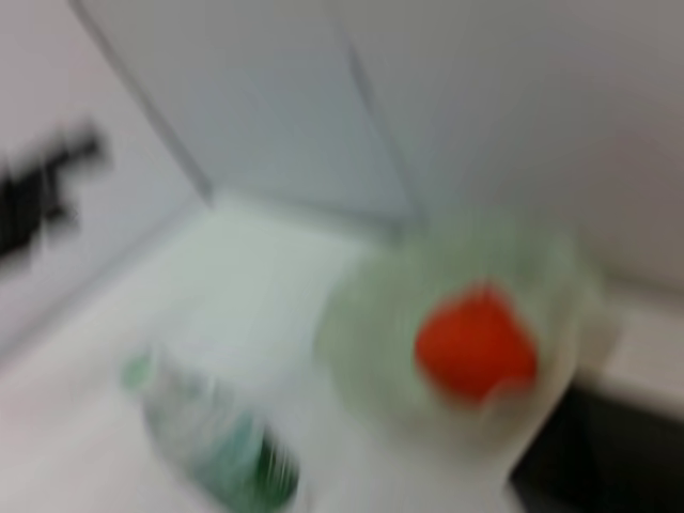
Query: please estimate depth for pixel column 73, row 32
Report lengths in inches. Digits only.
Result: 31.0
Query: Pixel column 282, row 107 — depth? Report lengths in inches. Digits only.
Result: 25.2
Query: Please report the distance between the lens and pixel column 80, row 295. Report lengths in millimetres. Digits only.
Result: 861
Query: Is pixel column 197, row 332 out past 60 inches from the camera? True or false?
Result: false
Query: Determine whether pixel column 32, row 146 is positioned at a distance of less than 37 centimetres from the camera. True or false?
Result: false
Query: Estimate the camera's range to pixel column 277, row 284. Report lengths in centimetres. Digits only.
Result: 73.8
